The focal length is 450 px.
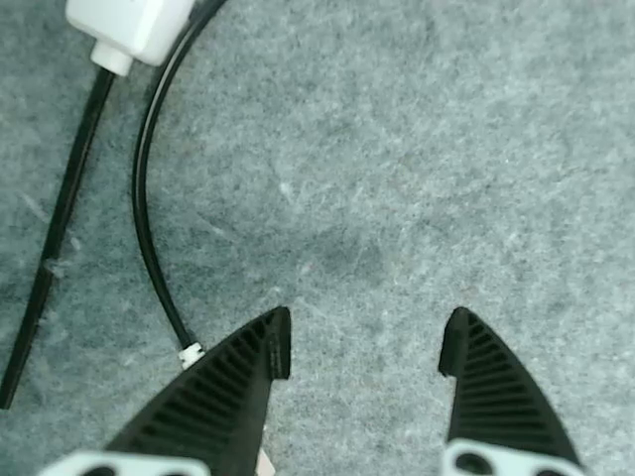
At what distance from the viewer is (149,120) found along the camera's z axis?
5.86 inches

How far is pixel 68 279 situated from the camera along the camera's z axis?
16.0cm

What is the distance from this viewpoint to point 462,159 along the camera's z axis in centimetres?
15.0

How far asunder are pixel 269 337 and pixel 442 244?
72 millimetres

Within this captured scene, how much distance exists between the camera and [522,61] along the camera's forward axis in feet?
0.479

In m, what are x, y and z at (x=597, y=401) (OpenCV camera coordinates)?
(0.094, 0.057, 0.156)

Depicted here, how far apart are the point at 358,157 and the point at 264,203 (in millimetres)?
36

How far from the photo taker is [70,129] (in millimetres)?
156

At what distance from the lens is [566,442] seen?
0.256 feet

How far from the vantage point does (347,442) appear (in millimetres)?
162

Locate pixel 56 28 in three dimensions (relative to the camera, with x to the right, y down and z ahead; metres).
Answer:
(-0.093, -0.072, 0.153)

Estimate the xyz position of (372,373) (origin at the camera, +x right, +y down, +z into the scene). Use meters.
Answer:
(0.015, 0.048, 0.159)

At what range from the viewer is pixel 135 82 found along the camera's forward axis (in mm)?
153

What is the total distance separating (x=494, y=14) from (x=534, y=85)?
0.086 ft

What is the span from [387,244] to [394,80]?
0.054 meters

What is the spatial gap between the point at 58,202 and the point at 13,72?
0.157 ft

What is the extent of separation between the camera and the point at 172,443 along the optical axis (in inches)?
3.14

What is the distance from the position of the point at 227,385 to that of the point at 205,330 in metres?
0.068
